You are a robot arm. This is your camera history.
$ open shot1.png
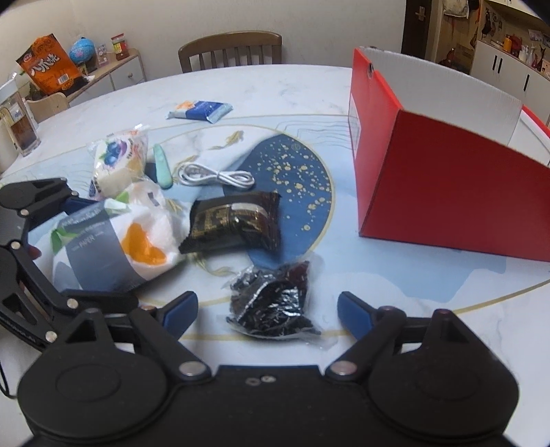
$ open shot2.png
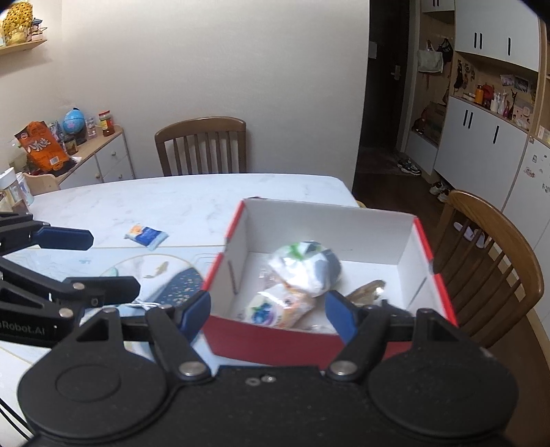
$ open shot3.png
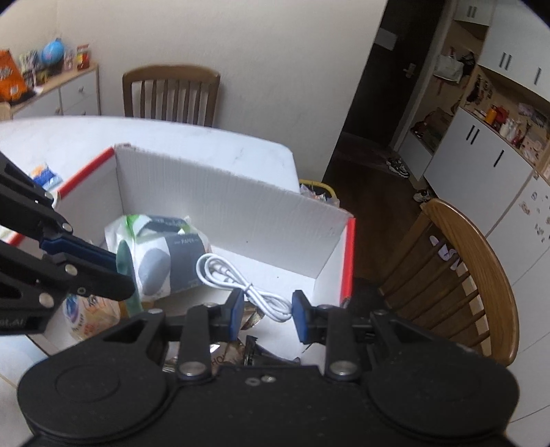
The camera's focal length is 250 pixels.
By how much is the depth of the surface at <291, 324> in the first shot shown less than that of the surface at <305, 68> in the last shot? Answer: 80.1 cm.
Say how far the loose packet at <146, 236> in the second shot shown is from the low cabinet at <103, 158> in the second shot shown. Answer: 84.3 cm.
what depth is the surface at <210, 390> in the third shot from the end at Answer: 4.9 cm.
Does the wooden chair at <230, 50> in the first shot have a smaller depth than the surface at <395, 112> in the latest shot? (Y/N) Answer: Y.
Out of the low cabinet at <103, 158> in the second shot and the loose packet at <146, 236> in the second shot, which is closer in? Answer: The loose packet.
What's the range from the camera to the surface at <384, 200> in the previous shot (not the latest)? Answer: 203.7 cm.
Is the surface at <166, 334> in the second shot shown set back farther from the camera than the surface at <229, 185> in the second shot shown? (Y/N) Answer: N.
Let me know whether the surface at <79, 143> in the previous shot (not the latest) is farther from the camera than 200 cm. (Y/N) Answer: N.
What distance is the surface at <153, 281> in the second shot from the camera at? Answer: 40.2 cm.
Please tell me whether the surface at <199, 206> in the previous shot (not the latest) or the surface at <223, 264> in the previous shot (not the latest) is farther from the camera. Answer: The surface at <199, 206> in the previous shot (not the latest).
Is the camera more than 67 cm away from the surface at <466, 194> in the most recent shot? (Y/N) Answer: Y.
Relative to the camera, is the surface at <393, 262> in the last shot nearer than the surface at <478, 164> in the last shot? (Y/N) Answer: Y.
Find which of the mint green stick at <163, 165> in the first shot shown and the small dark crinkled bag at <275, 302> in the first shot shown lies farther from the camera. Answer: The mint green stick.
